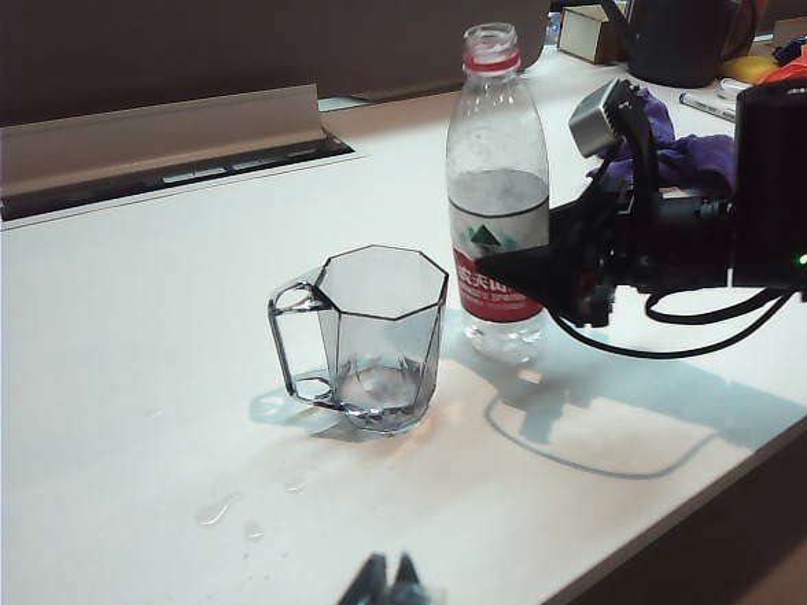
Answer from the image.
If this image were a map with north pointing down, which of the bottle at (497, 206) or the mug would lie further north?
The mug.

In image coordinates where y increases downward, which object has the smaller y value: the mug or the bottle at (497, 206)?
The bottle.

